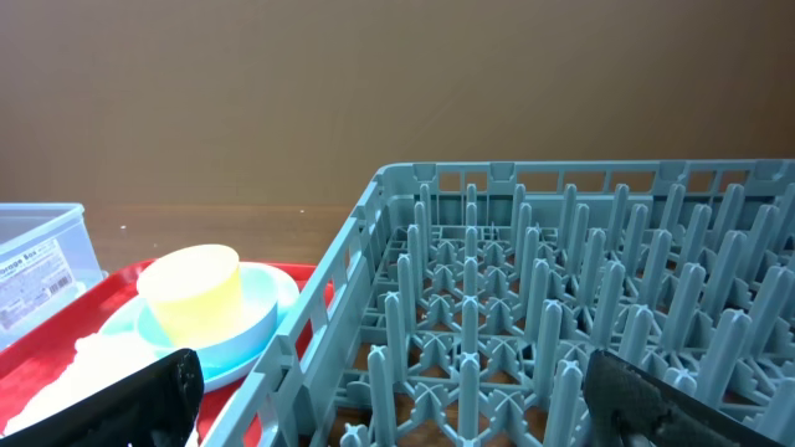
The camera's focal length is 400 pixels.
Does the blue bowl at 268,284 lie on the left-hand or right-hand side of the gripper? Hmm, left.
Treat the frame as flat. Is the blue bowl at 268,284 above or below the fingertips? The blue bowl at 268,284 appears above the fingertips in the frame.
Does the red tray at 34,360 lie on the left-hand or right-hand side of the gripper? Hmm, left.
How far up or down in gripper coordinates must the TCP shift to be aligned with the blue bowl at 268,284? It's 13.7 cm down.
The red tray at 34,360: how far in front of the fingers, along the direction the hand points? Close to 21.3 cm.
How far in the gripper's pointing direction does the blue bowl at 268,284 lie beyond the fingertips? 24.3 cm forward.
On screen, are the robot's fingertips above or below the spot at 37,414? In the picture, the robot's fingertips are above the spot at 37,414.
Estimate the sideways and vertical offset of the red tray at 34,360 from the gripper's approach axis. Go 34.0 cm left and 20.3 cm down.
